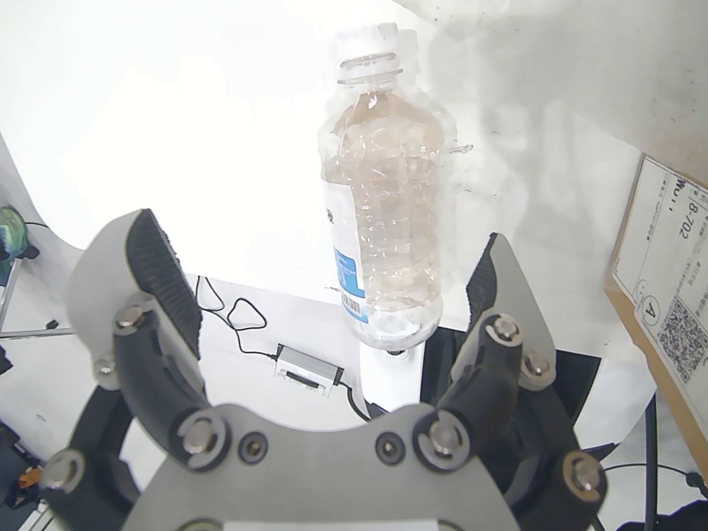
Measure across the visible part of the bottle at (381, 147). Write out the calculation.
Real size ≈ 19.0 cm
Opposite edges: (369, 26), (403, 349)
Size in the image = √((403 − 369)² + (349 − 26)²) = 325 px
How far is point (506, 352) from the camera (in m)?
0.077
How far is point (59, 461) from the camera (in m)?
0.061
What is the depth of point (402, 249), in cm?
17.9
